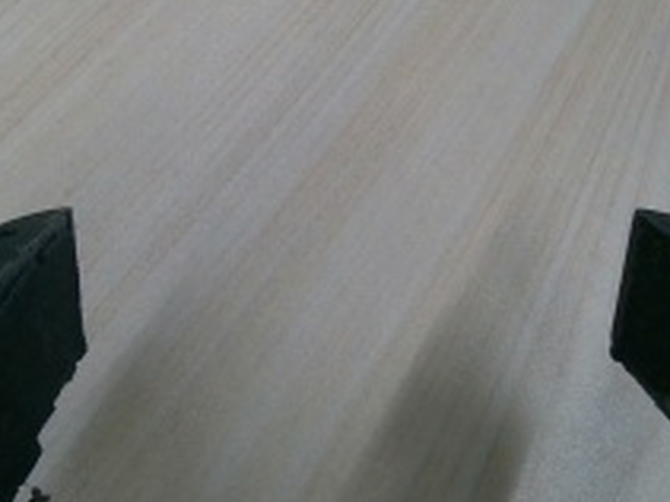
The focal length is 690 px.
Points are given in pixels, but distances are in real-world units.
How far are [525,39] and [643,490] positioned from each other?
3.69 inches

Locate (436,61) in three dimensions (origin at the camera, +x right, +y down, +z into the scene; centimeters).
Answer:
(2.2, -4.1, 14.8)

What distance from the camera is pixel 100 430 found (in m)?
0.111

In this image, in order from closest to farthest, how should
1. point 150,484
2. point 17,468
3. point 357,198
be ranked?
1. point 17,468
2. point 150,484
3. point 357,198

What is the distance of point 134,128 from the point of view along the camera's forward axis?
132 mm

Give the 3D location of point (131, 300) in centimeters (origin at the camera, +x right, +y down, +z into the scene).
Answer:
(-3.6, 0.9, 11.9)

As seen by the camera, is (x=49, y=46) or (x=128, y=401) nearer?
(x=128, y=401)

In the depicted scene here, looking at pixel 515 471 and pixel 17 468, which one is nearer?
pixel 17 468

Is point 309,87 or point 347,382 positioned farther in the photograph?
point 309,87

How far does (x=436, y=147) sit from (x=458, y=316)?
0.115 feet

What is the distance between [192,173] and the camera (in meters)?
0.130

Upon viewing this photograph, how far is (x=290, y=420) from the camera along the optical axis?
116 mm

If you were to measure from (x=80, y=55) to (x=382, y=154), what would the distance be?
0.065 metres

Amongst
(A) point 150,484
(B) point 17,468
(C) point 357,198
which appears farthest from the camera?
(C) point 357,198

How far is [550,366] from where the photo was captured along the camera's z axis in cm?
12.5

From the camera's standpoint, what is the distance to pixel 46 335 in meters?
0.081

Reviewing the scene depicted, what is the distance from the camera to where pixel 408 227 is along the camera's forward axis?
0.433 feet

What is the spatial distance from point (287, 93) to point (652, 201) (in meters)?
0.077

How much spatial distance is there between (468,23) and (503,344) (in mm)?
73

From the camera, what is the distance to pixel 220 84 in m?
0.139

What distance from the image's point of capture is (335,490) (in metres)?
0.113

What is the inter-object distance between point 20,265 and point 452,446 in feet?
0.247

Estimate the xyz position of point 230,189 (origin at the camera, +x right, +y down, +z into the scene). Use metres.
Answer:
(-0.020, -0.012, 0.130)
